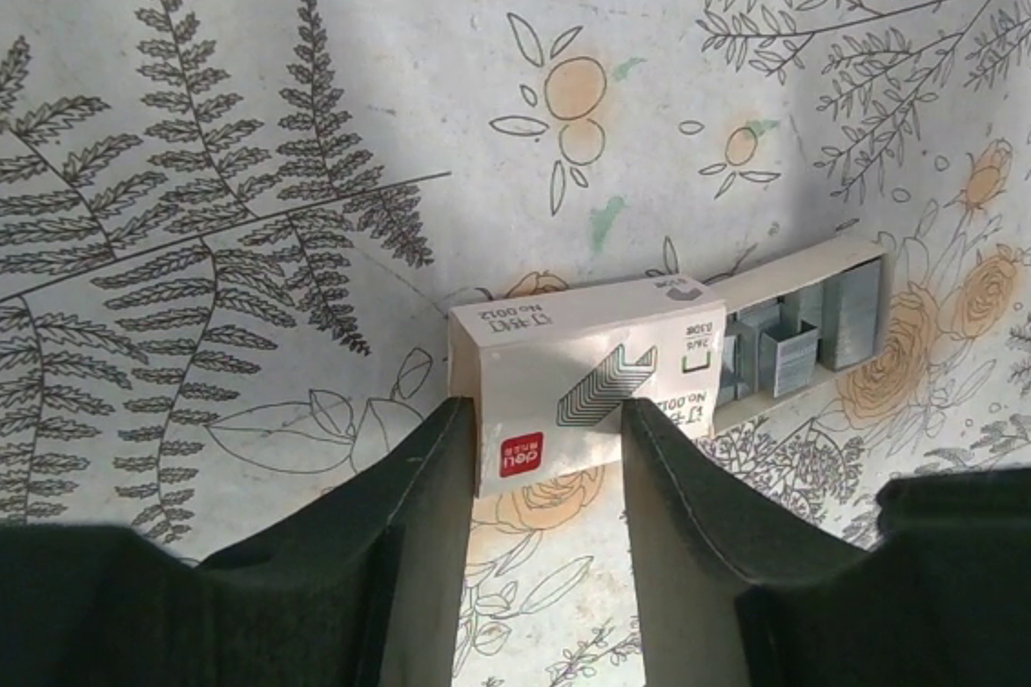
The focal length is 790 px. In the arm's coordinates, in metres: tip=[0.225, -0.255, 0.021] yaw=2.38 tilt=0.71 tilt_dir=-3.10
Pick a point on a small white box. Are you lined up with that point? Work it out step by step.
Small white box: at (561, 352)
Going straight down, the gripper lands at: (551, 403)
Gap right in the picture ≈ 0.000 m
Gap up in the picture ≈ 0.013 m
Picture right, in the arm's axes = (cos(yaw), sin(yaw)) = (cos(2.38), sin(2.38)) = (-0.724, 0.690)
Picture up, in the arm's axes = (-sin(yaw), cos(yaw)) = (-0.690, -0.724)
Move = gap right × picture right + gap up × picture up = 0.000 × (-0.724, 0.690) + 0.013 × (-0.690, -0.724) = (-0.009, -0.009) m
Goal = tip + move = (0.225, -0.255) + (-0.009, -0.009) = (0.216, -0.264) m
Length of the move = √((-0.009)² + (-0.009)²) = 0.013 m
Lined up (within 0.02 m)? 0.013 < 0.02, so yes
